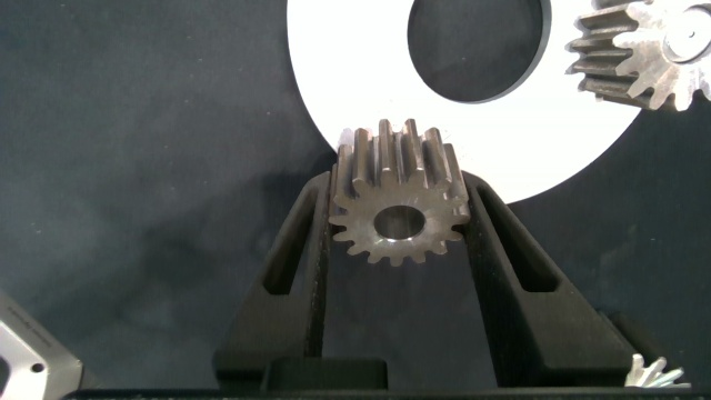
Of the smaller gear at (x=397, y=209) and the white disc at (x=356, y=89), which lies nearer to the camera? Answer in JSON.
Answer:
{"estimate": "smaller gear"}
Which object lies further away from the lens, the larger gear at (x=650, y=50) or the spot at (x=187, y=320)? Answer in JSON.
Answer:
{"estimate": "spot at (x=187, y=320)"}
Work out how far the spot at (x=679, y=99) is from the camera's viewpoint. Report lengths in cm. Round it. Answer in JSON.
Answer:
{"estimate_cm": 11}
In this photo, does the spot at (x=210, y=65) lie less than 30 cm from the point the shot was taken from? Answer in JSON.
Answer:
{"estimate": true}
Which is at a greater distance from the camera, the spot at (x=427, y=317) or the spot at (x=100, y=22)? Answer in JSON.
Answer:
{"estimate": "spot at (x=427, y=317)"}
